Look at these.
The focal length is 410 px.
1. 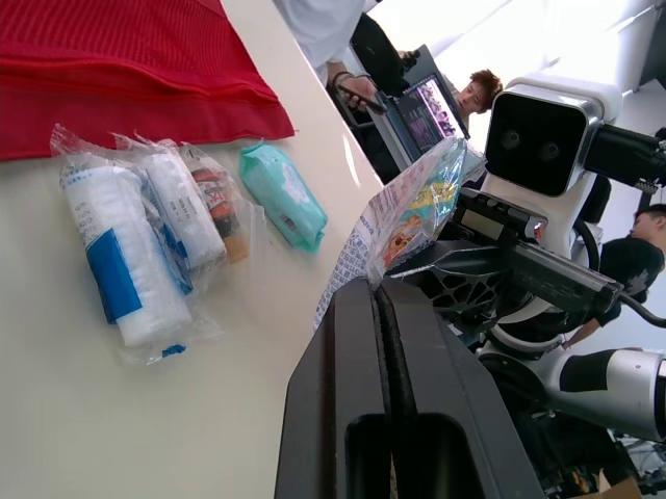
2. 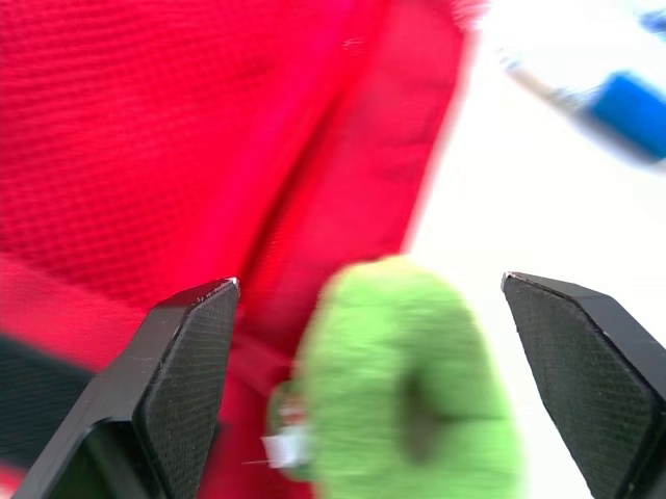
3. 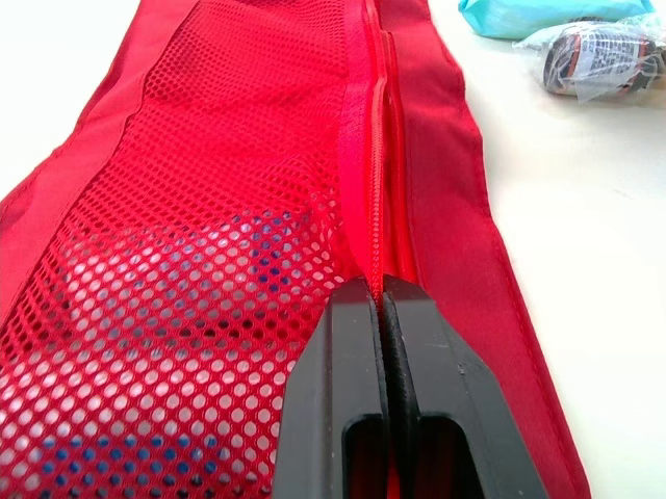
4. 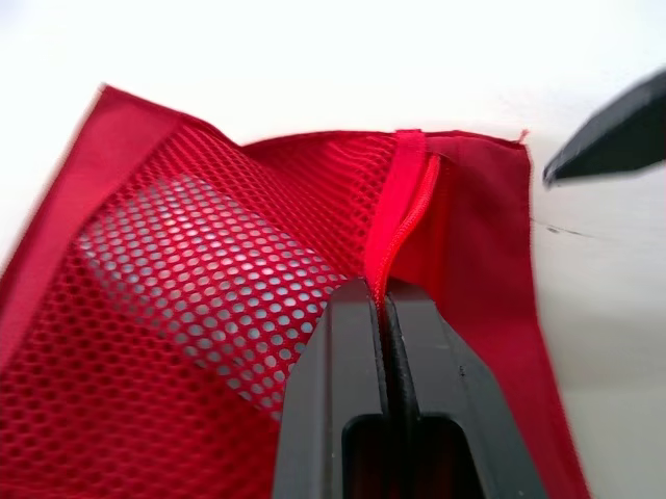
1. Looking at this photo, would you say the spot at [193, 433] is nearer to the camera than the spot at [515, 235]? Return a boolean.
true
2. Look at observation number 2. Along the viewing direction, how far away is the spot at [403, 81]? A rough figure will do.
160 mm
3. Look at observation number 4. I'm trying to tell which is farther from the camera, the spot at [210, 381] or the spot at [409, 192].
the spot at [409, 192]
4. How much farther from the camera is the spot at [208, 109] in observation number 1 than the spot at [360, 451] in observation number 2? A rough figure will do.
241 mm
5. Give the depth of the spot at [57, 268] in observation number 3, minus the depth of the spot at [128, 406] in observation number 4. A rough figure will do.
31 mm
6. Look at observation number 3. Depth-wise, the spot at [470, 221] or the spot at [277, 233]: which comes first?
the spot at [277, 233]
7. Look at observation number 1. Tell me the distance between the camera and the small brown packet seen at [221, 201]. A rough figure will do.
268 mm
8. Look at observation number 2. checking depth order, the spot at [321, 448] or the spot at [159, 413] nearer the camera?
the spot at [159, 413]
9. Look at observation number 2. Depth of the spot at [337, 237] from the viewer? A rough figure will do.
133 mm
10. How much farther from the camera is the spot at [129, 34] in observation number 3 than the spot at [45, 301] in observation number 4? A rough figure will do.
113 mm
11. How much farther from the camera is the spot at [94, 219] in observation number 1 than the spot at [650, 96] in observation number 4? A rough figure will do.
72 mm
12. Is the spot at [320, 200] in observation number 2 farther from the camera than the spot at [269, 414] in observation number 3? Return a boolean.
true
